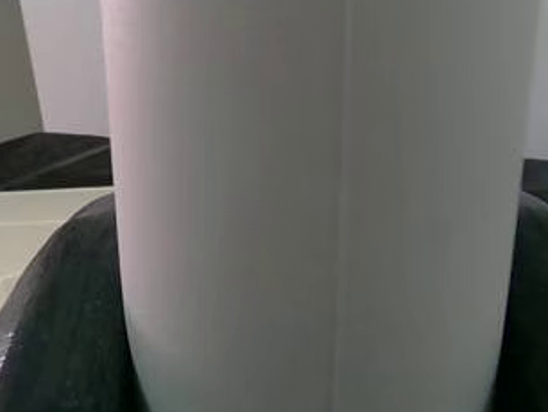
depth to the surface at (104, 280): 2.6 inches
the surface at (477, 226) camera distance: 2.3 inches
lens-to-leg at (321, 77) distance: 2.1 inches
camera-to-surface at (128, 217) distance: 2.4 inches
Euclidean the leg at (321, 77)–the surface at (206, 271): 0.7 inches
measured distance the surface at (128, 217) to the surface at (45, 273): 0.5 inches
